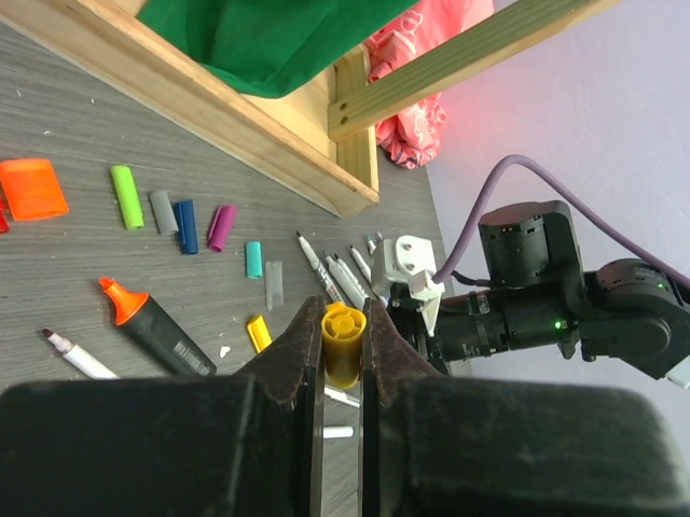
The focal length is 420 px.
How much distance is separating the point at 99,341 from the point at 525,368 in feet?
2.235

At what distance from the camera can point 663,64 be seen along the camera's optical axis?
2.038 feet

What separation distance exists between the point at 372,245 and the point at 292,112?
183 millimetres

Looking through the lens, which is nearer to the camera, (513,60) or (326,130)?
(326,130)

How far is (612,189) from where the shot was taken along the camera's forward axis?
0.657m

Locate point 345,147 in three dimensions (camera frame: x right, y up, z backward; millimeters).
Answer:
(0, 135, -506)

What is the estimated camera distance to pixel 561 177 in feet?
2.291

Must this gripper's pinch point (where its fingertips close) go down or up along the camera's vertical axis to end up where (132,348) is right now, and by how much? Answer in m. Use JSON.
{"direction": "down", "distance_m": 0.039}

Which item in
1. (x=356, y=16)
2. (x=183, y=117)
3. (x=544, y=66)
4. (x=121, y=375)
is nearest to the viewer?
(x=121, y=375)

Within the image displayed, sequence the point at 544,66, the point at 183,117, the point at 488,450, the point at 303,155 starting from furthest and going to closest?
the point at 544,66 > the point at 303,155 > the point at 183,117 > the point at 488,450

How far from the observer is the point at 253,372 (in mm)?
82

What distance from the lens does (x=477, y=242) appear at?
30.11 inches

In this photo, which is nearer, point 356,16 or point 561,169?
point 356,16

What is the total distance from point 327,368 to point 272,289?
0.832 feet

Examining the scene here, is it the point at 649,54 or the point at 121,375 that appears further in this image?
the point at 649,54

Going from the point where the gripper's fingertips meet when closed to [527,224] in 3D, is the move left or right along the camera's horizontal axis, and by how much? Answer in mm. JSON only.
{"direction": "right", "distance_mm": 137}

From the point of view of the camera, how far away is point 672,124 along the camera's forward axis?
616 millimetres

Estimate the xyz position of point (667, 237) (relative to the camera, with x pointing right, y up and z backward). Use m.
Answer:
(0.478, 0.033, -0.619)

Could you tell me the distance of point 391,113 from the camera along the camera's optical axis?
469 millimetres

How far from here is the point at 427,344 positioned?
335 millimetres

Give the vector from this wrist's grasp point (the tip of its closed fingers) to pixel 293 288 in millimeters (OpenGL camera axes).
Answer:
(-47, -10, -253)

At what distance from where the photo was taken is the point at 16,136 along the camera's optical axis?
0.784ft

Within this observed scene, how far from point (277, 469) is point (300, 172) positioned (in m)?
0.363

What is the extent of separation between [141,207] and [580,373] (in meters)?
0.691

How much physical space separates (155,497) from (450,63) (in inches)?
18.30

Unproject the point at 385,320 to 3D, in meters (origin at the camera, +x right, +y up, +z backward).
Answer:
(0.011, -0.017, -0.119)

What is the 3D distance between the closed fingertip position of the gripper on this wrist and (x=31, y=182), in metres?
0.195
